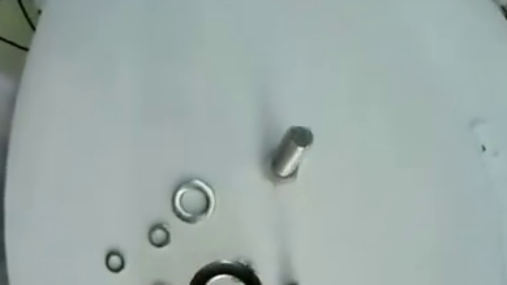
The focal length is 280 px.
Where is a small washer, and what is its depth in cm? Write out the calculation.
Pixel: (192, 186)
Edge pixels: (173, 210), (213, 191)
Size in the image = sqrt((213 - 173)^2 + (210 - 191)^2) = 44 px
Physical size: about 3.7 cm
Distance from the camera = focal length * physical size / size in the image = 280 * 3.7 / 44 = 23.5 cm
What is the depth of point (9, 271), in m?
0.21
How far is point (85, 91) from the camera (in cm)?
26.4
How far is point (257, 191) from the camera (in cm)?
23.0
